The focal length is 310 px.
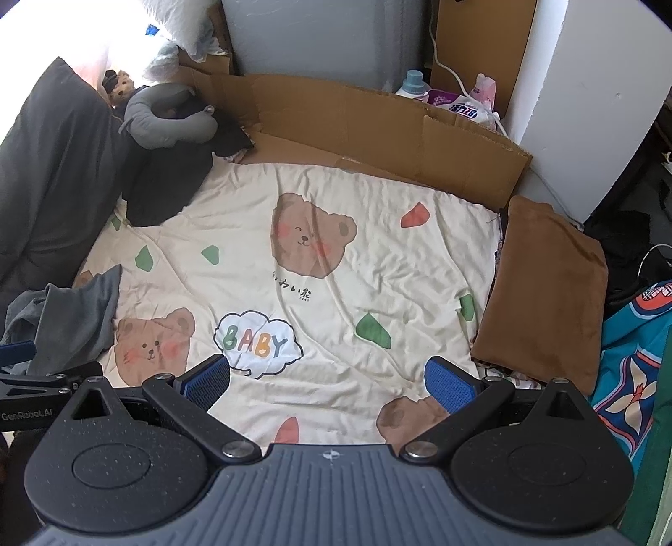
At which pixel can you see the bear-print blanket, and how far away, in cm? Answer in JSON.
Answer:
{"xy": [378, 261], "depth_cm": 64.1}

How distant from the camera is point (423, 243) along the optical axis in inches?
25.91

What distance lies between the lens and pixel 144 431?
0.056 m

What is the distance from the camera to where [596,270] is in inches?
19.06

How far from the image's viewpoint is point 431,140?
2.013 feet

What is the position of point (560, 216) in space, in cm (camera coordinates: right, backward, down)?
(47.7, -52.3, -14.4)

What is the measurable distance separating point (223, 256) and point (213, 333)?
0.186m

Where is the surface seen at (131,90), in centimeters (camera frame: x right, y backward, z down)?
(-62.3, -65.3, -59.0)

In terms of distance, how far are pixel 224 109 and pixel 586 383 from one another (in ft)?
3.915

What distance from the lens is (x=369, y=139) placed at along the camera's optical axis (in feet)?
2.368

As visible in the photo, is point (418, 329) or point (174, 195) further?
point (174, 195)

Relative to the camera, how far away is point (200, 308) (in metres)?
0.606

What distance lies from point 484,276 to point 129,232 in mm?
902

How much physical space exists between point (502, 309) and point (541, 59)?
0.512 metres

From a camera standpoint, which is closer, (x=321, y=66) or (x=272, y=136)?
(x=321, y=66)

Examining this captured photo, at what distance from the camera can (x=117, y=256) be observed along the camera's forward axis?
68.3 cm

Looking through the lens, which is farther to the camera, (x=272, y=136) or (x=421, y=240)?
(x=272, y=136)

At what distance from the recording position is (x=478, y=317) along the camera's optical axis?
1.858 feet

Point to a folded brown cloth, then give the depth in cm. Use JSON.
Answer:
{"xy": [546, 294], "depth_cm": 47.4}
